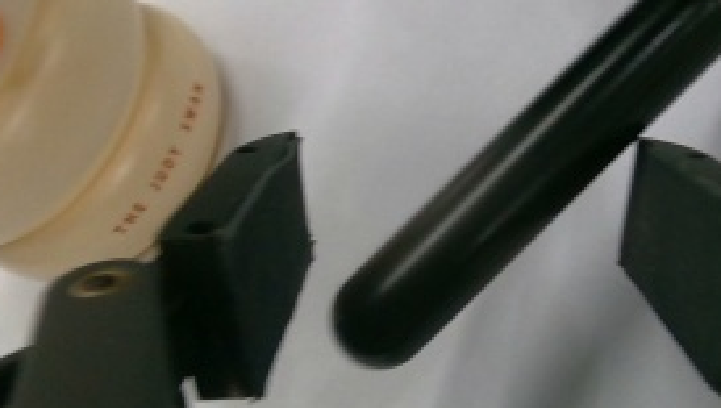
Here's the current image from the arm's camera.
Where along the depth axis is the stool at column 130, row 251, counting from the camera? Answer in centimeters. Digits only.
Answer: No stool in this image.
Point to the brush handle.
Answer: column 496, row 217
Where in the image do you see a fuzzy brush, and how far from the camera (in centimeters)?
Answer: Not in the image.
